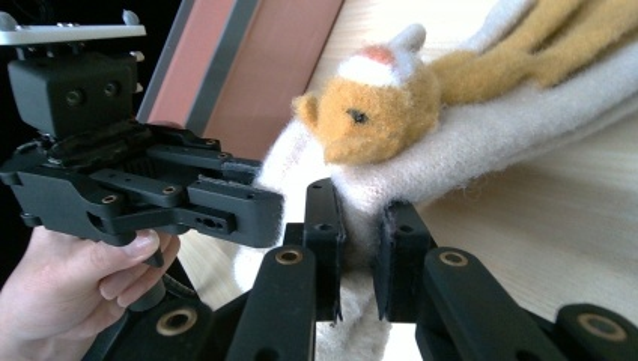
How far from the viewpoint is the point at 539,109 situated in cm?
9.7

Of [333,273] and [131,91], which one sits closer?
[333,273]

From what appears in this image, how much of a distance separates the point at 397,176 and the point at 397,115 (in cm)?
1.7

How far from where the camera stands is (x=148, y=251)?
0.495 feet

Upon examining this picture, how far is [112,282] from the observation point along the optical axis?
175 mm

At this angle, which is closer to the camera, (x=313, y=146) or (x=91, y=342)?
(x=313, y=146)

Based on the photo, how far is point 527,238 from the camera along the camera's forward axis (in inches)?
5.45

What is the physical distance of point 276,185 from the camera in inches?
5.12

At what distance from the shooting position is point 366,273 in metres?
0.092

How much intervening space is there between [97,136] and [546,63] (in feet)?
0.642

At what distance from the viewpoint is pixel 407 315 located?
78mm

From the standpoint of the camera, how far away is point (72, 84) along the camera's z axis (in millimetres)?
148

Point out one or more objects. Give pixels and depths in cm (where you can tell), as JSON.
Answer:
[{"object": "glove", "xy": [482, 142], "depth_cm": 9.3}, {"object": "animal", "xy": [376, 106]}]

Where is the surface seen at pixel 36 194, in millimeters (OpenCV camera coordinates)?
(-124, 6, 143)

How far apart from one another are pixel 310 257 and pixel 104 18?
993 millimetres

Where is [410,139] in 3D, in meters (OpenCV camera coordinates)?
(0.026, -0.012, 0.093)

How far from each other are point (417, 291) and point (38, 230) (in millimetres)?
208

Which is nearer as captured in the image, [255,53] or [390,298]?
[390,298]
